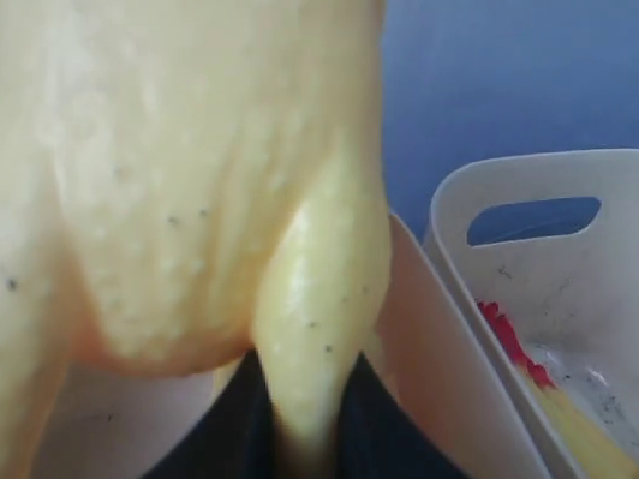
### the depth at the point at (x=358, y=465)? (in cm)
7.9 centimeters

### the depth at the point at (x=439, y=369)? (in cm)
18.9 centimeters

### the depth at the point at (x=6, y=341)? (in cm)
9.2 centimeters

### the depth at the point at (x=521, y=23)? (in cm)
45.1 centimeters

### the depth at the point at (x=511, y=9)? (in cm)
44.2 centimeters

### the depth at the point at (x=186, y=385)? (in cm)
30.8 centimeters

